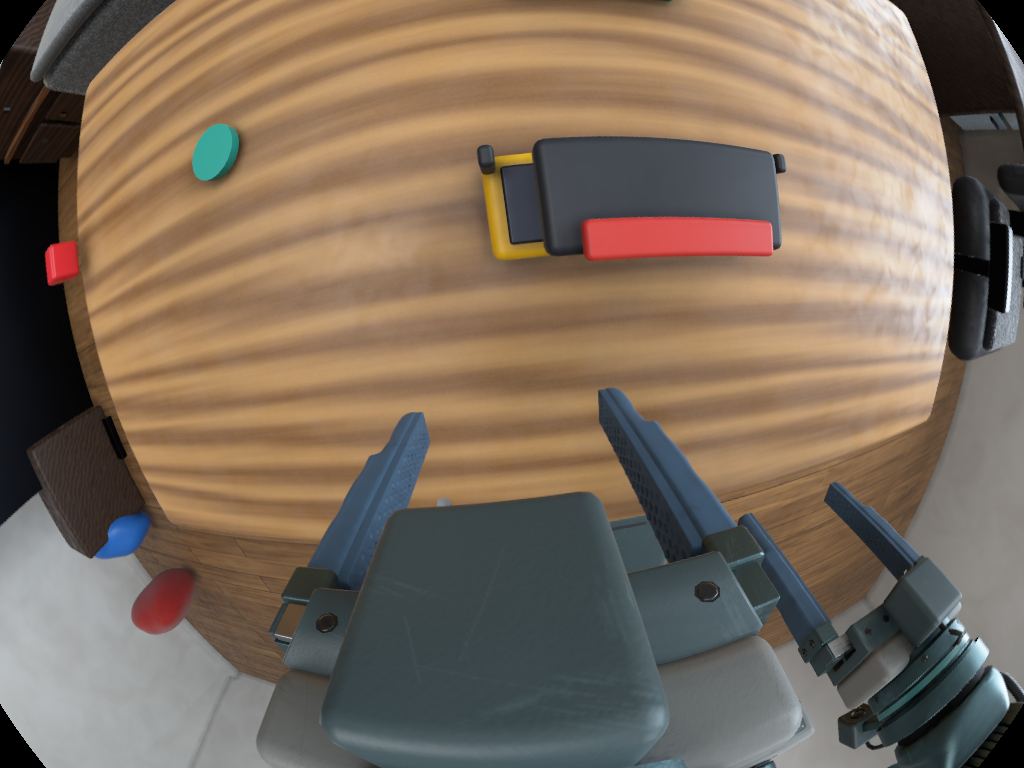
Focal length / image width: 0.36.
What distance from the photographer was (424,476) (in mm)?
261

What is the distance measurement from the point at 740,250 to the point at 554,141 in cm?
9.8

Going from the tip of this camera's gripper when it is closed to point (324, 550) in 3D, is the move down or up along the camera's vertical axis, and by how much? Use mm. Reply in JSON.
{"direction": "down", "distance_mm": 29}

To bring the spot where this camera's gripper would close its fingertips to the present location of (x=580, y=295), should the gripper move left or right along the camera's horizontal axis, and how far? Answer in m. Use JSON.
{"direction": "right", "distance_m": 0.042}

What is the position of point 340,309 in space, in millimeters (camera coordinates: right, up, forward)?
(-112, 49, 216)

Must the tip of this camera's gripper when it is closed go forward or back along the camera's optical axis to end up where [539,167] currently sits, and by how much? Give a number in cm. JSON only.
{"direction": "back", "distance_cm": 3.2}

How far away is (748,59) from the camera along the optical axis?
14.9 cm

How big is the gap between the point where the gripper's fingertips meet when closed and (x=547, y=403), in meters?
0.077

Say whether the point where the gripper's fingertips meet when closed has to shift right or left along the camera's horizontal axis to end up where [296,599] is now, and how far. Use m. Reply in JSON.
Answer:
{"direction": "left", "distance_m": 0.049}

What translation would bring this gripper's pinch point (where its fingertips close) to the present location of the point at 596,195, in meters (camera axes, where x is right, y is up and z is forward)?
(0.036, 0.096, -0.029)

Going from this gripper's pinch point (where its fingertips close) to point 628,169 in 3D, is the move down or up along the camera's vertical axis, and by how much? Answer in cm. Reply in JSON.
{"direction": "up", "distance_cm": 10.9}

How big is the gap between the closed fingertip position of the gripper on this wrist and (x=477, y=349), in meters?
0.074

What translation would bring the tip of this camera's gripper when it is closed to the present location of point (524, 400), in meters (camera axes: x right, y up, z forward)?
(0.008, 0.004, 0.072)

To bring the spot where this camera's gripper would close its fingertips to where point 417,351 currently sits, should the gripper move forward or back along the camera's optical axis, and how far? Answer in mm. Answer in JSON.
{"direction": "forward", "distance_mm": 59}

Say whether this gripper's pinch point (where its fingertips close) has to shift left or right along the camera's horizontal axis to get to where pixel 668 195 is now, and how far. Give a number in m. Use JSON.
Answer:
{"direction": "right", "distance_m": 0.070}

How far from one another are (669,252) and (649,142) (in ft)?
0.172

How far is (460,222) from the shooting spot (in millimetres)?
200

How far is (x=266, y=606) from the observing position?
4.666ft

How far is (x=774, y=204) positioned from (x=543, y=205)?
0.122 metres

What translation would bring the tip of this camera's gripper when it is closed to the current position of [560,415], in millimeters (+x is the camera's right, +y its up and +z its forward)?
(33, -6, 77)
